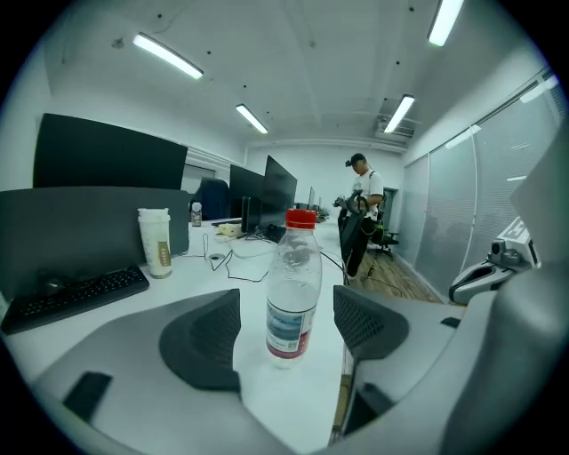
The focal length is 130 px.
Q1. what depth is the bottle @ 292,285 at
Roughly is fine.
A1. Close to 0.12 metres.

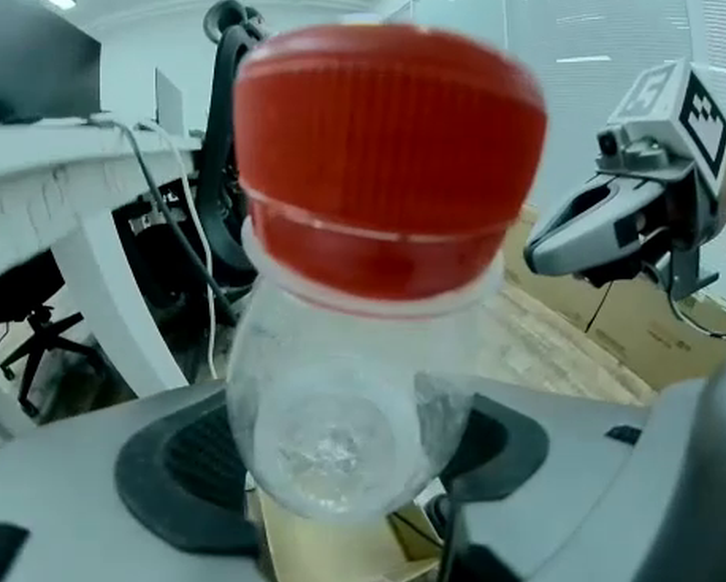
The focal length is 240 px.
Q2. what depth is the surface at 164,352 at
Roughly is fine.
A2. Close to 0.24 metres.

